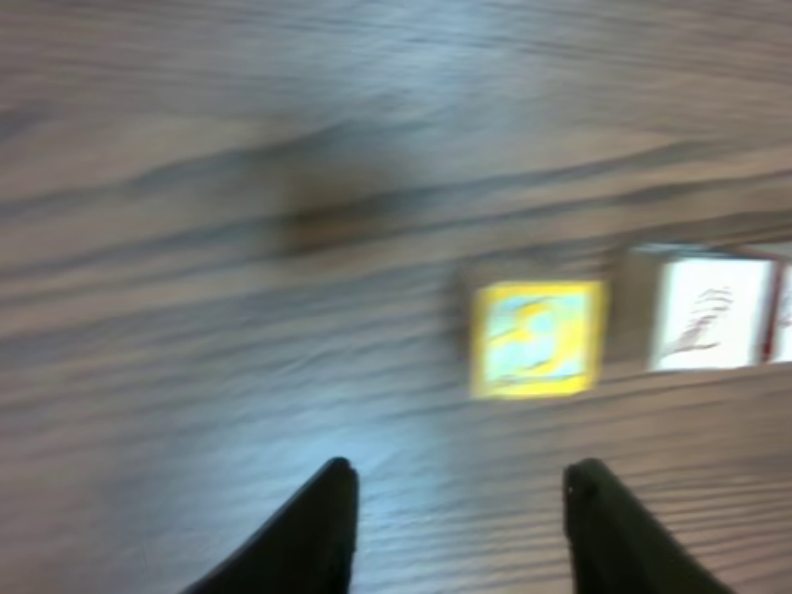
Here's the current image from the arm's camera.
Relative to the gripper, is the block at pixel 693,289 on the left? Answer yes or no.
=> No.
How far ahead, along the approach direction, is the block at pixel 693,289 from the gripper fingers? [mm] A rough figure will do. Leave out the unit.
=> 56
